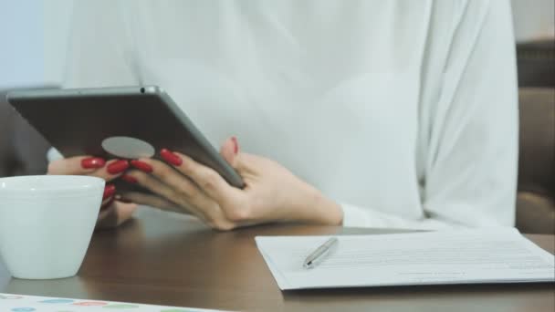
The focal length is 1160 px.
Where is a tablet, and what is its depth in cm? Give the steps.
Position in the image: (117, 124)
Edges: (7, 100), (241, 179)
Size in the image = sqrt((241 - 7)^2 + (179 - 100)^2) = 247 px
Physical size: about 22.9 cm
Depth = focal length * physical size / size in the image = 1160 * 22.9 / 247 = 107.5 cm
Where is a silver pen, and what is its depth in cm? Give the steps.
Position in the image: (320, 253)
Edges: (304, 266), (337, 239)
Size in the image = sqrt((337 - 304)^2 + (266 - 239)^2) = 43 px
Physical size: about 3.6 cm
Depth = focal length * physical size / size in the image = 1160 * 3.6 / 43 = 97.1 cm
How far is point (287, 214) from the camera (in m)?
1.212
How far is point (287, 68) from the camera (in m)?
1.445
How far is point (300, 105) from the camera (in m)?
1.437
